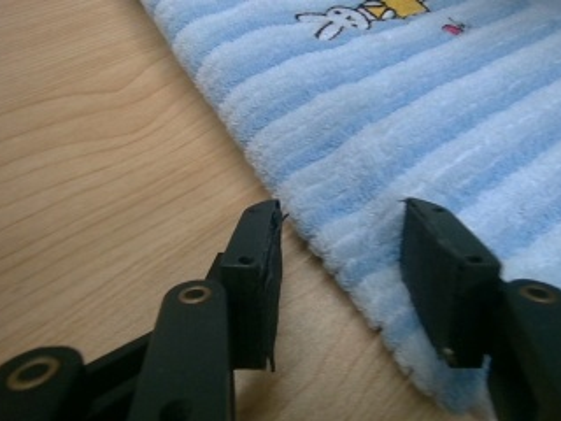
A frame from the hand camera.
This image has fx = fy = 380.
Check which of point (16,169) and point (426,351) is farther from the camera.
point (16,169)

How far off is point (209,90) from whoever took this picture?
approximately 13.3 centimeters

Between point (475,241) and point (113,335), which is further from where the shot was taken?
point (113,335)

